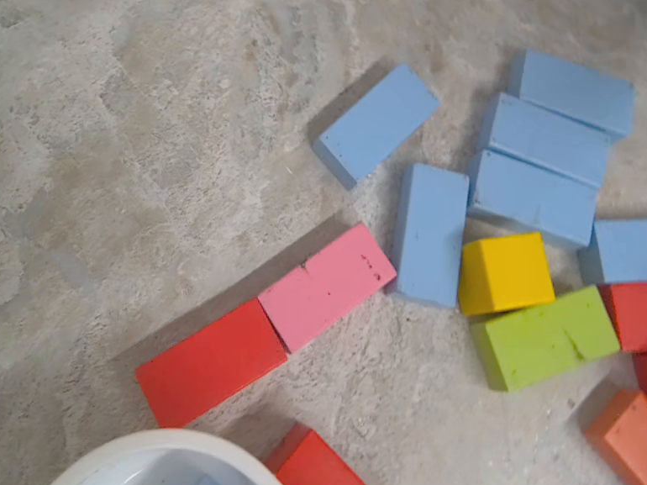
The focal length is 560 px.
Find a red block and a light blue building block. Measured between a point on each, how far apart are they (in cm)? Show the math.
Red block: at (218, 361), depth ≈ 23.5 cm
Light blue building block: at (397, 105), depth ≈ 27.0 cm
Offset in the image plane ≈ 13.5 cm
Depth offset = 27.0 - 23.5 = 3.5 cm
Straight-line distance = sqrt(offset in the image plane^2 + depth offset^2) = sqrt(13.5^2 + 3.5^2) = 13.9 cm
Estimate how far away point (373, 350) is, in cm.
25.6
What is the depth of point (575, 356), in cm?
25.2
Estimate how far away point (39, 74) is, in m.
0.269
